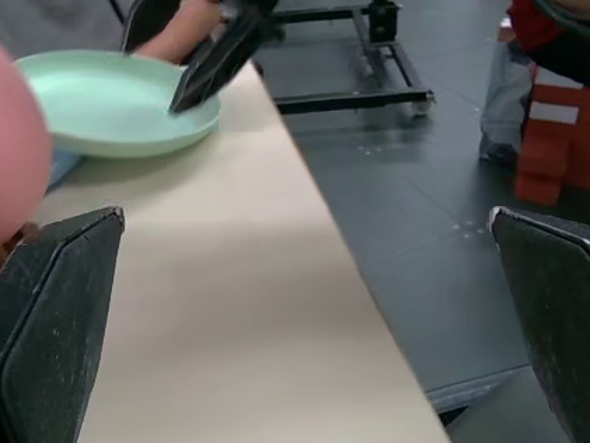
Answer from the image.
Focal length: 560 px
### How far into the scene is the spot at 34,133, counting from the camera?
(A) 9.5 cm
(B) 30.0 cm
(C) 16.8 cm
(B) 30.0 cm

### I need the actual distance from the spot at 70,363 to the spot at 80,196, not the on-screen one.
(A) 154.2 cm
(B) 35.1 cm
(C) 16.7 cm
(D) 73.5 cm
(B) 35.1 cm

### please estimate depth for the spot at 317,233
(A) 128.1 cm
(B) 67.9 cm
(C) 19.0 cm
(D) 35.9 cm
(D) 35.9 cm

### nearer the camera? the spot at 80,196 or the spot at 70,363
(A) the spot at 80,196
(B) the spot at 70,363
(B) the spot at 70,363

